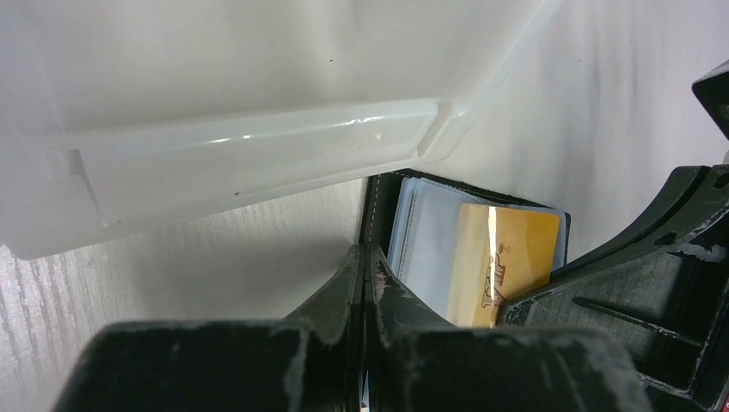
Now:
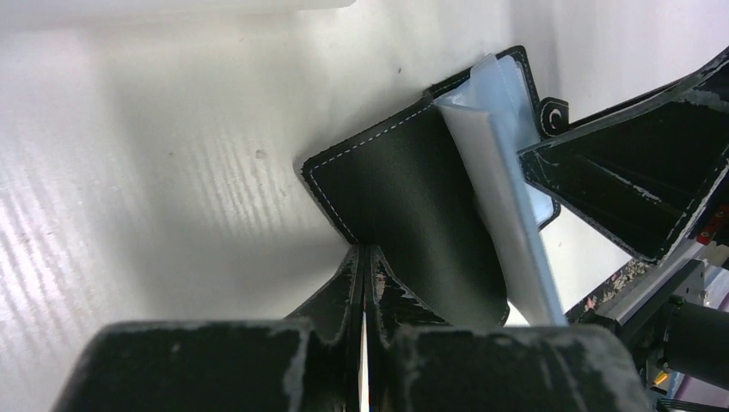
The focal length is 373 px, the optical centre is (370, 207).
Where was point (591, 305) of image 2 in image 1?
hidden
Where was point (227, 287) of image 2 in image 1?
hidden
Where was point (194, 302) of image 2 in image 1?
hidden
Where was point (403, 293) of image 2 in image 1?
on the gripper
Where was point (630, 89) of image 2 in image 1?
[640, 186]
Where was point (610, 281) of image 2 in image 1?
hidden
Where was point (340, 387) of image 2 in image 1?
on the gripper
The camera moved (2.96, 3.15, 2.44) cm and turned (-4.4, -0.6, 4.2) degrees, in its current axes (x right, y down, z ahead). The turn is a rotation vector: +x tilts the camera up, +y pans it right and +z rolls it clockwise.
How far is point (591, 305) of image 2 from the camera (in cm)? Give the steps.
Match in image 1: hidden, so can't triangulate
Depth by eye: about 29.4 cm
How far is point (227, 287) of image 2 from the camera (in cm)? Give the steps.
Match in image 1: hidden, so can't triangulate
Depth by eye: about 12.5 cm
